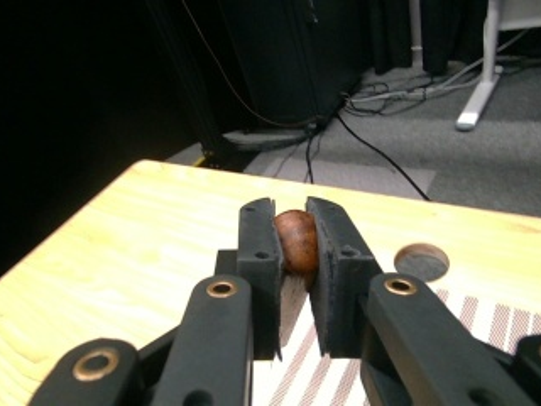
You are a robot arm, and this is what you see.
Euclidean the spot at pixel 504,342–the spot at pixel 119,185 (m)	0.61
the spot at pixel 205,158 z distance from camera (m)	1.82
real distance the spot at pixel 202,110 to the spot at pixel 173,225 (m)	1.22
